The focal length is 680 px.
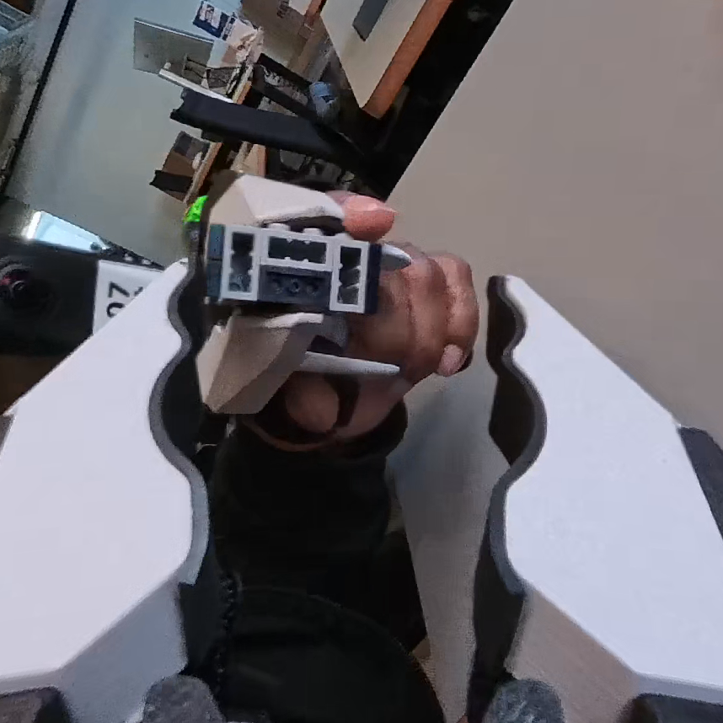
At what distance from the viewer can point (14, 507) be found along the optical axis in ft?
0.256

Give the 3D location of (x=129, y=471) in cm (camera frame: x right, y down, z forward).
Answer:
(-2.9, 1.3, 8.4)

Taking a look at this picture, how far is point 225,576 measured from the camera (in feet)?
1.014

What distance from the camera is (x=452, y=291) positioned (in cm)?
26.4

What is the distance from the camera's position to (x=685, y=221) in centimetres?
24.3

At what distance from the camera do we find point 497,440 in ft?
0.375

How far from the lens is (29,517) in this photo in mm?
77

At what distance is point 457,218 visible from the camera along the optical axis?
0.415 m

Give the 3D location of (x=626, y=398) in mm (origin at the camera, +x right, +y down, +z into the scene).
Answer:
(38, 5, 99)

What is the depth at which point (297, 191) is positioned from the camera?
0.170 meters

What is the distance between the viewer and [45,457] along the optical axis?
0.277 ft
